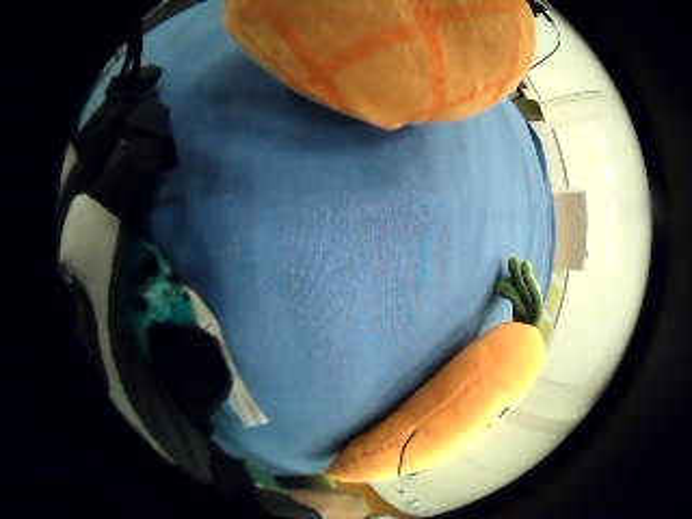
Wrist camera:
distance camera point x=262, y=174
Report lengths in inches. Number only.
1.3
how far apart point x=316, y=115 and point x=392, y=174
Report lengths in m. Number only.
0.026
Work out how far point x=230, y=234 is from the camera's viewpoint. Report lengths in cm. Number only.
3.3
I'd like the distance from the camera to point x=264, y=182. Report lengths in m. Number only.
0.033
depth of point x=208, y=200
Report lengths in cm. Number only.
3.0
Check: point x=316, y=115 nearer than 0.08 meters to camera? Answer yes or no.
Yes
